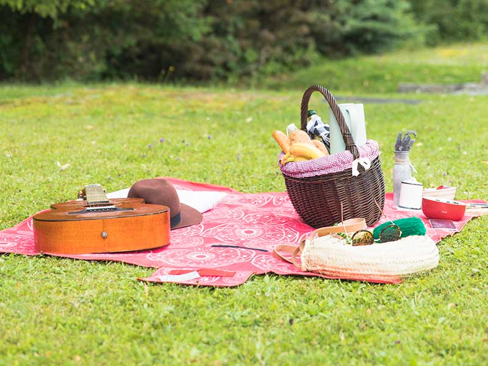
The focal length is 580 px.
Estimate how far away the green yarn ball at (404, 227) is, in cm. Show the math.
Edge pixels: (372, 231), (424, 225)
True size ≈ 29.5 cm
Apparent size = √((424 − 372)² + (231 − 225)²) = 52 px
Distance from the camera = focal length × true size ÷ apparent size = 580 × 29.5 ÷ 52 = 329.0 cm
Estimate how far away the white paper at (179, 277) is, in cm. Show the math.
Edge pixels: (160, 280), (199, 274)
True size ≈ 20.2 cm
Apparent size = √((199 − 160)² + (280 − 274)²) = 39 px
Distance from the camera = focal length × true size ÷ apparent size = 580 × 20.2 ÷ 39 = 300.4 cm
